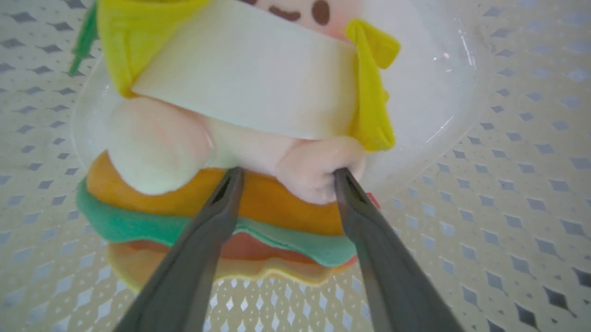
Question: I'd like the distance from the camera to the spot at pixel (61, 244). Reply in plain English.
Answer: Measured from the camera, the spot at pixel (61, 244) is 13.7 cm away.

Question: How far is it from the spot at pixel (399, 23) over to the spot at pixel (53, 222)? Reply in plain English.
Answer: Straight-line distance, the spot at pixel (399, 23) to the spot at pixel (53, 222): 24.8 cm.

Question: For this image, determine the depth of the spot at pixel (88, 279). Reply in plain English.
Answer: The camera is separated from the spot at pixel (88, 279) by 13.9 cm.

